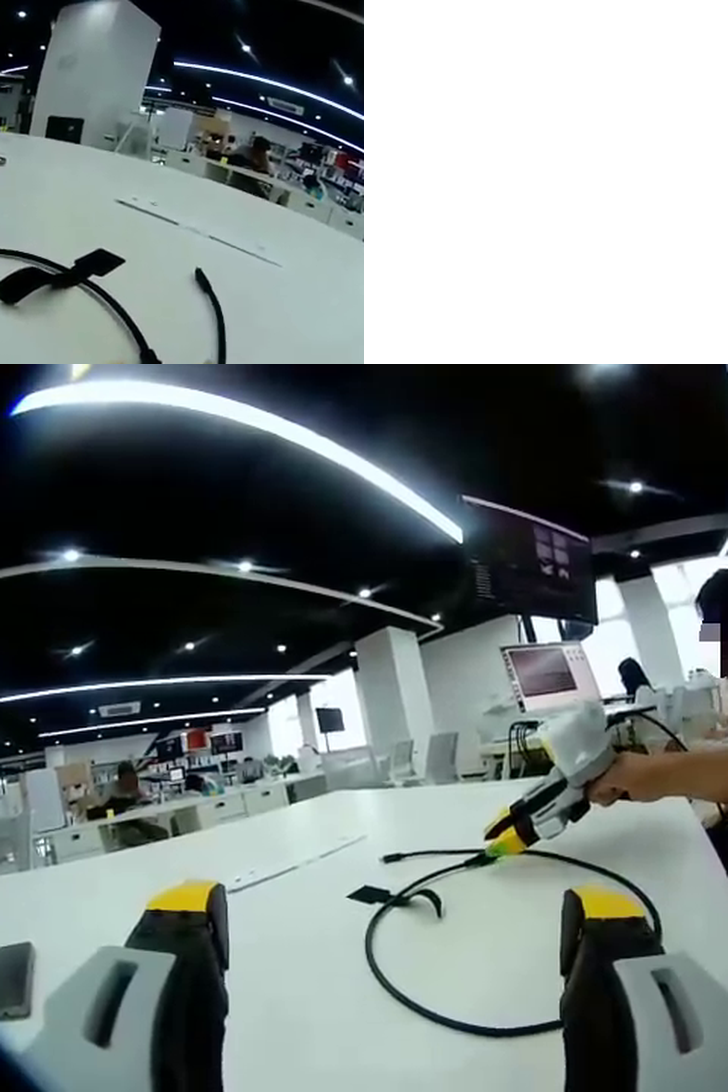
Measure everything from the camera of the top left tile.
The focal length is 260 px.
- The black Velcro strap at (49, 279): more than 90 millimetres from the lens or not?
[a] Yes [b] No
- a
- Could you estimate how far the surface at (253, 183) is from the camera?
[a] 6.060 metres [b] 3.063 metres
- b
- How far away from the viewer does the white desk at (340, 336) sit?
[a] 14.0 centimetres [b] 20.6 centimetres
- b
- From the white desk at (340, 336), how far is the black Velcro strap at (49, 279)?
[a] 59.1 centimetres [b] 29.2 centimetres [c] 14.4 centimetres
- b
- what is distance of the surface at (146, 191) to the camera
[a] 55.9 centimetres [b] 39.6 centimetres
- a
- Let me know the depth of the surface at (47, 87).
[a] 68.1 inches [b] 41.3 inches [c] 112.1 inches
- c
